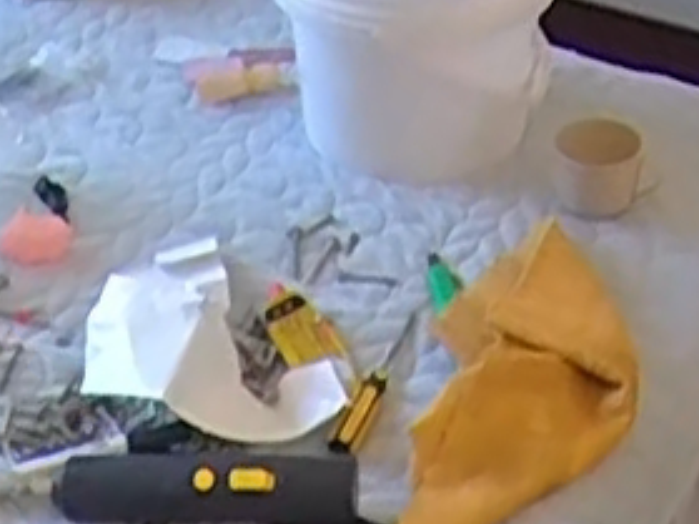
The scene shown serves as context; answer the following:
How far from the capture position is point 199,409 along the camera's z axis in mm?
778

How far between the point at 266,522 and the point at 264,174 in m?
0.36

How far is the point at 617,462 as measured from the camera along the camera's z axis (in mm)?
783

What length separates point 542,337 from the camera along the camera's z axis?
32.46 inches

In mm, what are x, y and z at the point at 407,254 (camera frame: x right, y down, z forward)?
(39, -5, 947)

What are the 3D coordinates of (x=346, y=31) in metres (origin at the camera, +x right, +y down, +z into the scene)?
(-0.002, -0.157, 0.952)

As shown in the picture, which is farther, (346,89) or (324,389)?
(346,89)

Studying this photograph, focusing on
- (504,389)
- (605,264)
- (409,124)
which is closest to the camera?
(504,389)

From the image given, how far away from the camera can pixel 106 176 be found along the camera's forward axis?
3.402 ft

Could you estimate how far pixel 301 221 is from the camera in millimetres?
994

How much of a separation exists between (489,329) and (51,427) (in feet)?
0.86

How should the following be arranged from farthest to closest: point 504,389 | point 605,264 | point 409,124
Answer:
point 409,124
point 605,264
point 504,389

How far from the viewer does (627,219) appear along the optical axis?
0.95m

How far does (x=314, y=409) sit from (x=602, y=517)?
0.566 ft

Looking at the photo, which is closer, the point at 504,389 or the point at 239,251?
the point at 504,389

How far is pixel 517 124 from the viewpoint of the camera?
984 millimetres

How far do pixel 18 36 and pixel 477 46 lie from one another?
45.5cm

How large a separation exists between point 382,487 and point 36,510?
0.19 metres

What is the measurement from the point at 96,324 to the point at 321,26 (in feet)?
0.95

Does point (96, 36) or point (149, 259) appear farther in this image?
point (96, 36)

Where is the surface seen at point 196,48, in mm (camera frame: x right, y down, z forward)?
(-129, -180, 1178)

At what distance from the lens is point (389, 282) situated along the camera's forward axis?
0.93m

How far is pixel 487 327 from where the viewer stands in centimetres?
84.0
